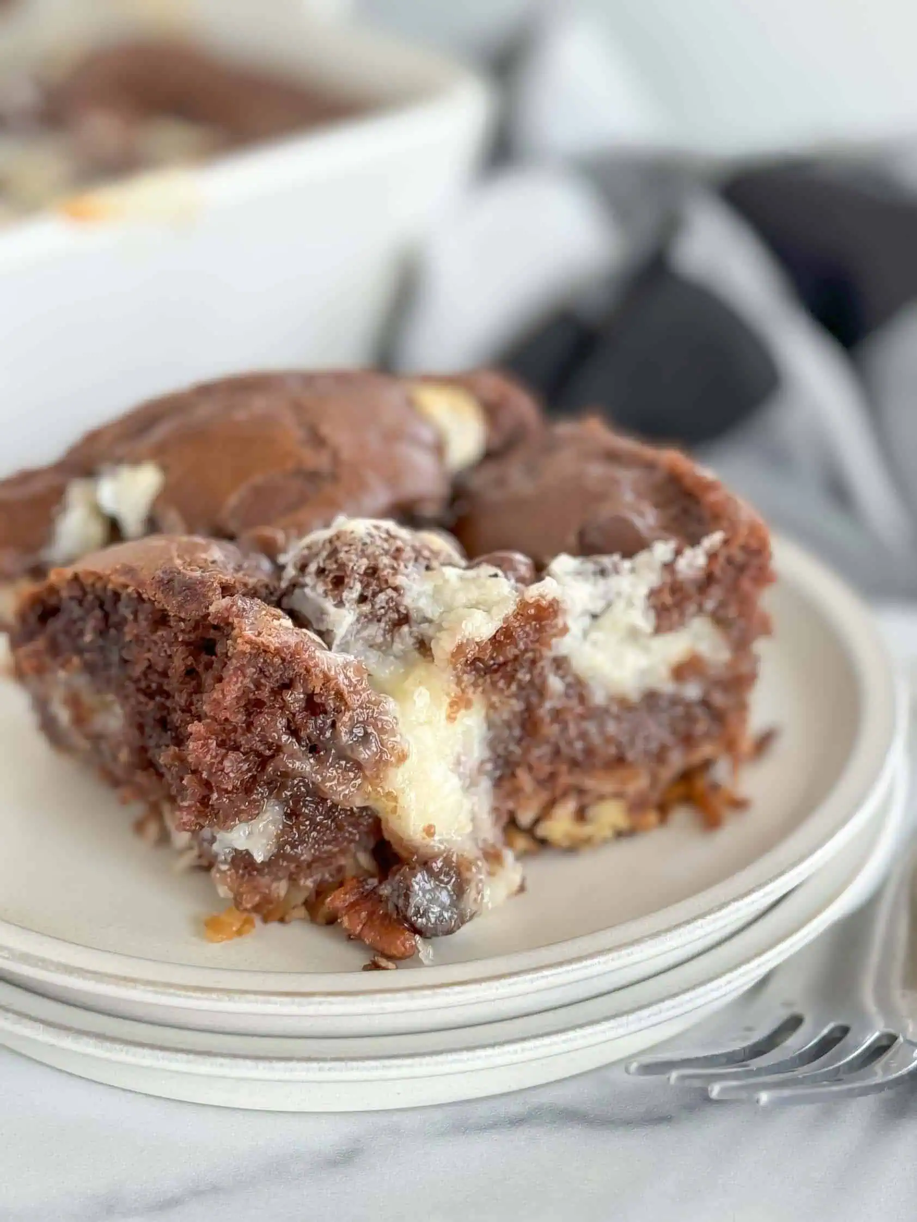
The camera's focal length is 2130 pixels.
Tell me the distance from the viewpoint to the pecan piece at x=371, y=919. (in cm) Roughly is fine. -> 30 cm
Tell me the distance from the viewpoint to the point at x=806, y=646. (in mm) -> 372 mm
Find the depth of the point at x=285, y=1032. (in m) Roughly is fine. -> 0.28 m
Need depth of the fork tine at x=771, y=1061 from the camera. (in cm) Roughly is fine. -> 29 cm
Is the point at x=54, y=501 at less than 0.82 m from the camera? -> Yes
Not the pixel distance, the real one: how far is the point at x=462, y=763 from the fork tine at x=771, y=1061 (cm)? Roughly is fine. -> 6 cm
